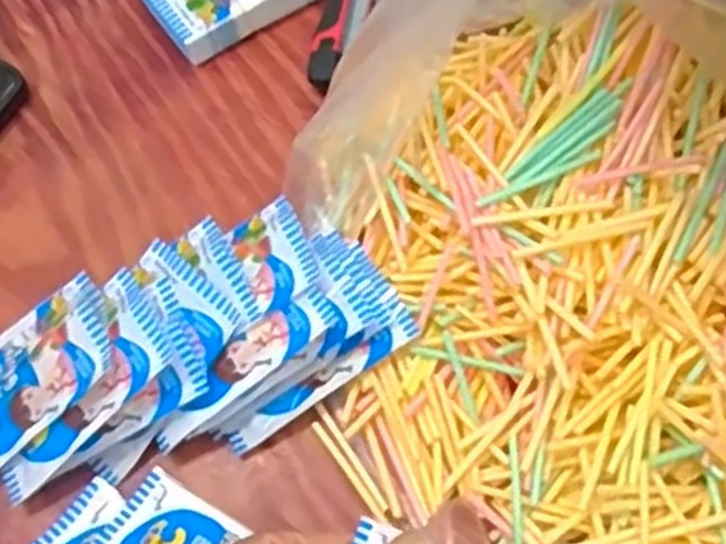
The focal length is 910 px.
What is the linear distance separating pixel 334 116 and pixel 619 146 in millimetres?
133

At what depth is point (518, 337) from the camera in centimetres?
43.1

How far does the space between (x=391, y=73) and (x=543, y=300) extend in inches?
4.97

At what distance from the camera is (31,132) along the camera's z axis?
52.3 cm

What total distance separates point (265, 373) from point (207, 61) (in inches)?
8.66

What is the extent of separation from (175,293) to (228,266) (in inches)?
1.12

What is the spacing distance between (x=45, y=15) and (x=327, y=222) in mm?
242

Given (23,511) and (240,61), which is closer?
(23,511)

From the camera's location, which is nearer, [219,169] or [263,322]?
[263,322]

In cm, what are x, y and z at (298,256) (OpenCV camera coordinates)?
(-3.1, -0.8, 44.1)

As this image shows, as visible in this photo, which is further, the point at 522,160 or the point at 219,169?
the point at 219,169

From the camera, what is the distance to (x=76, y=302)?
435mm

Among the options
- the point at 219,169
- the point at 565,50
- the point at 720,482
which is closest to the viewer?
the point at 720,482

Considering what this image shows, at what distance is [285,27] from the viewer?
1.836ft

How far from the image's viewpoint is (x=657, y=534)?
1.295ft

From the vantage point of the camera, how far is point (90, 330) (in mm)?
421

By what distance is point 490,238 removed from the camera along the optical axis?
42.5cm

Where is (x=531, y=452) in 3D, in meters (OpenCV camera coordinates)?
(0.075, 0.081, 0.413)

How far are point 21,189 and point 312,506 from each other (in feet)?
0.81

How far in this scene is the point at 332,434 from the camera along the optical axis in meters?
0.43

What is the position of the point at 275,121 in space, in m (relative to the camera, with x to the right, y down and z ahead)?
(-0.051, -0.087, 0.530)

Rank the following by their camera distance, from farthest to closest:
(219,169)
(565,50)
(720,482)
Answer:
(219,169) → (565,50) → (720,482)

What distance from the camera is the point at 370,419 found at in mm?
432
